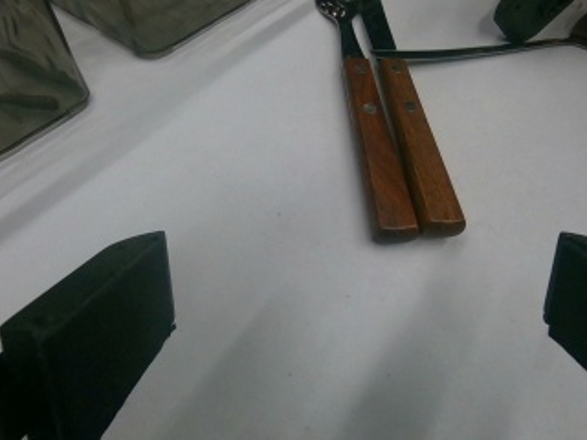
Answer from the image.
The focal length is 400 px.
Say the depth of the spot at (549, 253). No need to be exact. ~15 centimeters.
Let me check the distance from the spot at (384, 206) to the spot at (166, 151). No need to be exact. ~9 centimeters.
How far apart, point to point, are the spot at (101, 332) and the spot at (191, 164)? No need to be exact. ~10 centimeters.
